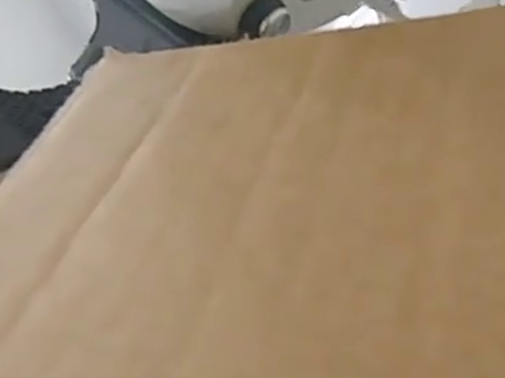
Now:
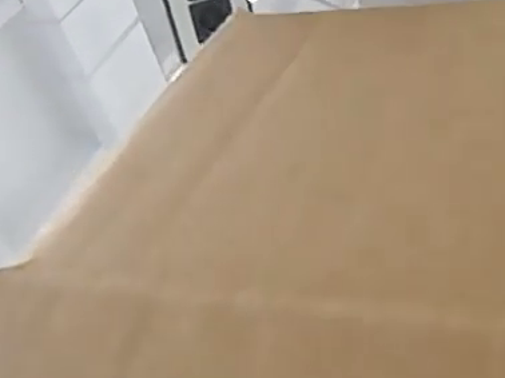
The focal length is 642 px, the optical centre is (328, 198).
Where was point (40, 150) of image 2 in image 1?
[40, 55]
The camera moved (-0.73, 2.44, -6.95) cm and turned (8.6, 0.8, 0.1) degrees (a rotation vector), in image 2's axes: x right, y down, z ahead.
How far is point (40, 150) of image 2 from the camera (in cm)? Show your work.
Match in image 1: (40, 55)
Lens distortion: small
Corrected for the turn = (40, 55) rotated by (-8.6, -0.8, -0.1) degrees = (35, 154)
Shift in x = 35 − 40 = -5 px, too small to triangulate
Estimated depth ≈ 464.8 cm
